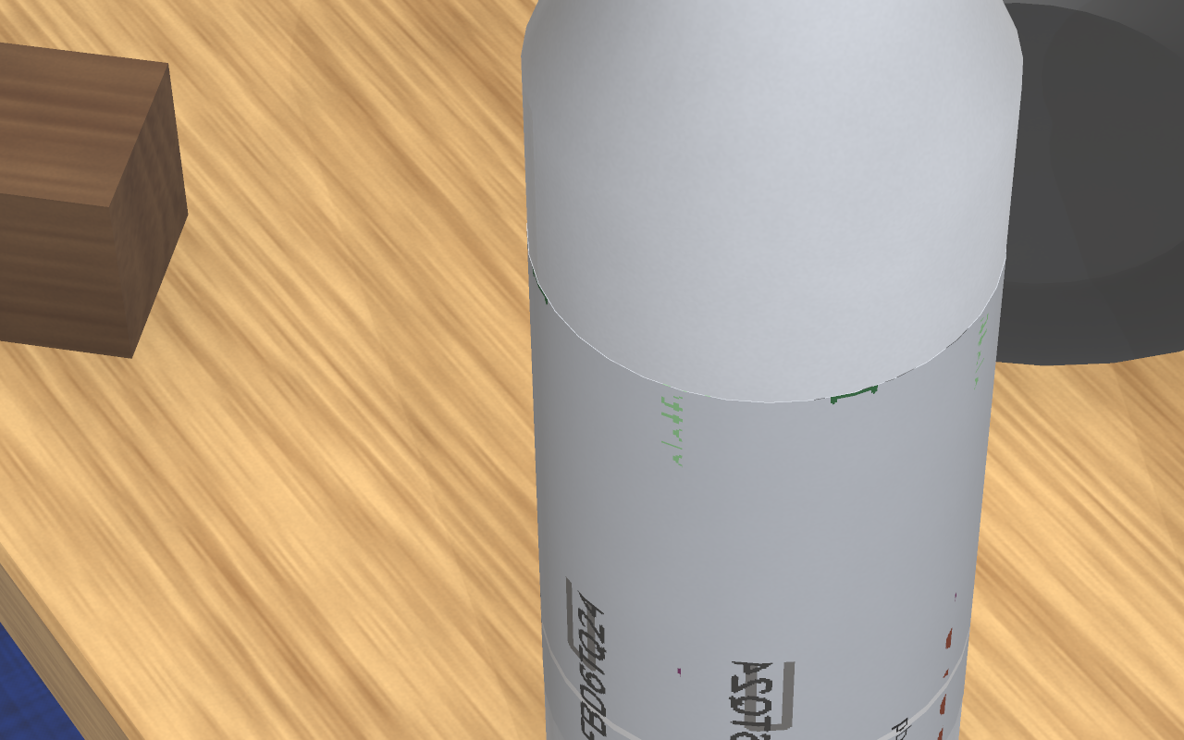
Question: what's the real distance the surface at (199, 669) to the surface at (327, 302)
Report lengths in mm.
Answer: ~102 millimeters.

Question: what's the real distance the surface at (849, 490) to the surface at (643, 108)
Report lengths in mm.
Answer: ~79 millimeters.

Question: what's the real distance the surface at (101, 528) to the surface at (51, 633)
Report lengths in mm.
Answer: ~27 millimeters.

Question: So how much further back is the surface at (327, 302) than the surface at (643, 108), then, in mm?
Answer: ~254 millimeters.

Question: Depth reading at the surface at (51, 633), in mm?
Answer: ~718 millimeters.

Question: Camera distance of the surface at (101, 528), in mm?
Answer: ~734 millimeters.

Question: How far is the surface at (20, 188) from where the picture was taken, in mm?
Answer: ~739 millimeters.

